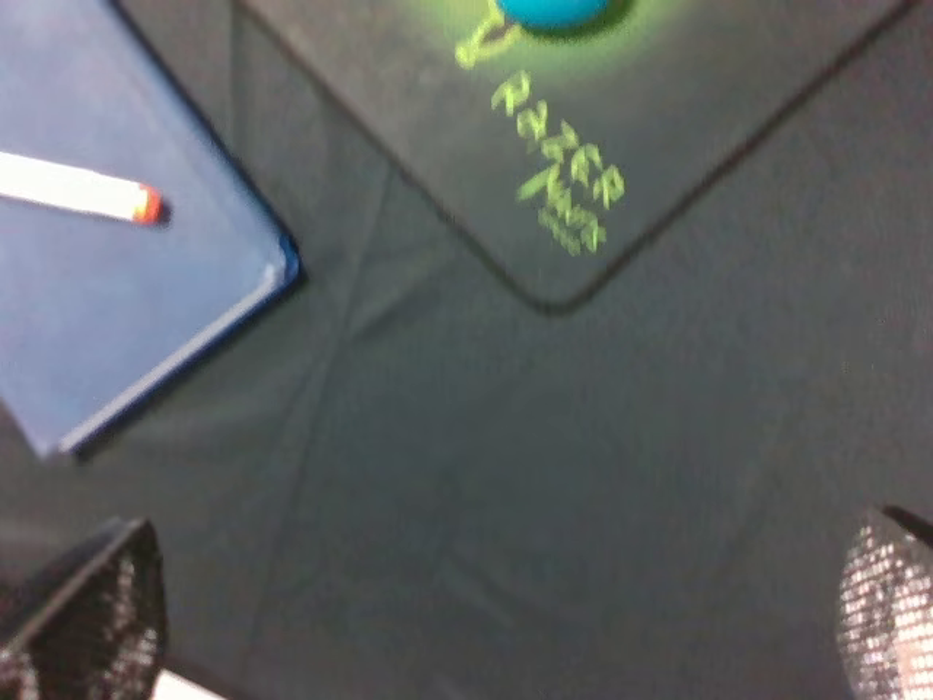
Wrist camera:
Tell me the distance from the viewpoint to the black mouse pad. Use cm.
39.8 cm
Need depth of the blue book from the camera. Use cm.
43.1 cm
